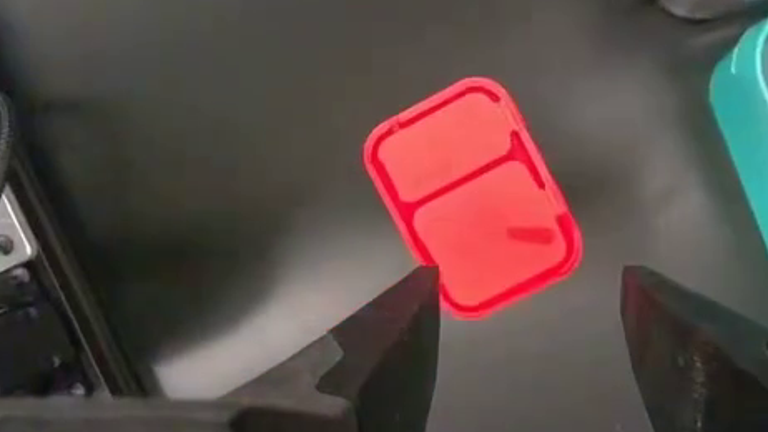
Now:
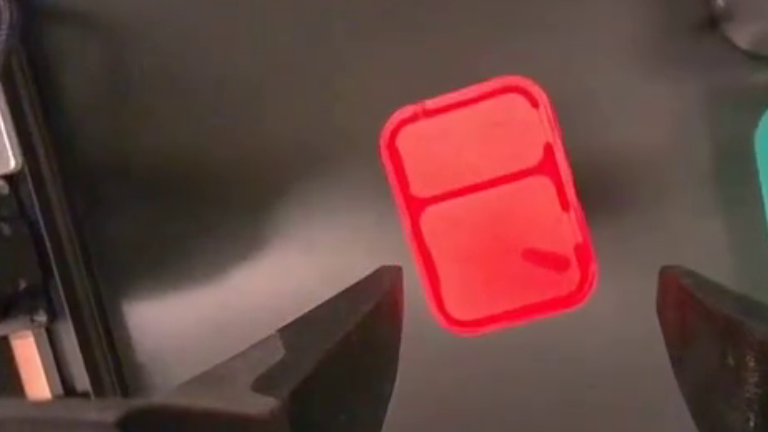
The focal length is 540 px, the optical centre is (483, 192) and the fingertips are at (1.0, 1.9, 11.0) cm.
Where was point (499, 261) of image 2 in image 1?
[490, 245]
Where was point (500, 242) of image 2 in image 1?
[487, 228]
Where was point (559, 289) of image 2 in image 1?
[549, 261]
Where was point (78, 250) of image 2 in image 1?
[104, 323]
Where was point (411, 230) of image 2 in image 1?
[407, 232]
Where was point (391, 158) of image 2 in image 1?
[377, 171]
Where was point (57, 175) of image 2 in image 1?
[71, 255]
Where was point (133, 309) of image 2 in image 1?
[164, 371]
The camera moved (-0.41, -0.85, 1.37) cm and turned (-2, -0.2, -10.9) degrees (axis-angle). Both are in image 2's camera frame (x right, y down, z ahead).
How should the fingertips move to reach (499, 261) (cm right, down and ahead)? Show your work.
Match in image 1: (490, 245)
Lens distortion: small
Corrected for the turn = (490, 245) rotated by (2, 0.2, 10.9) degrees = (484, 227)
Parallax in y = 227 − 261 = -34 px
Pixels from centre = 227 − 192 = 35 px
Depth = (focal length × move down − pixels from centre × move ahead) / parallax = (540 × (-0.85) − 35 × 1.37) / (-34) = (-459 − 47.95) / (-34) = -506.95 / (-34) = 14.9 cm
Right of the camera = (x − centre x) × depth / focal length = (499 − 483) × 14.9 / 540 = 0.4 cm
Down from the camera = (y − centre y) × depth / focal length = (261 − 192) × 14.9 / 540 = 1.9 cm
From the fingertips = (right, down, depth) − fingertips = (0.4, 1.9, 14.9) − (1.0, 1.9, 11.0) = (-0.6, 0.0, 3.9) cm
Between the fingers? no
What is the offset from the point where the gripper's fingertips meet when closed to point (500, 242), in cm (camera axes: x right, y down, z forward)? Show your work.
Match in image 1: (487, 228)
Lens distortion: small
Corrected for the turn = (487, 228) rotated by (2, 0.2, 10.9) degrees = (484, 210)
Parallax in y = 210 − 242 = -32 px
Pixels from centre = 210 − 192 = 18 px
Depth = (focal length × move down − pixels from centre × move ahead) / parallax = (540 × (-0.85) − 18 × 1.37) / (-32) = (-459 − 24.66) / (-32) = -483.66 / (-32) = 15.1 cm
Right of the camera = (x − centre x) × depth / focal length = (500 − 483) × 15.1 / 540 = 0.5 cm
Down from the camera = (y − centre y) × depth / focal length = (242 − 192) × 15.1 / 540 = 1.4 cm
From the fingertips = (right, down, depth) − fingertips = (0.5, 1.4, 15.1) − (1.0, 1.9, 11.0) = (-0.5, -0.5, 4.1) cm
Between the fingers? no
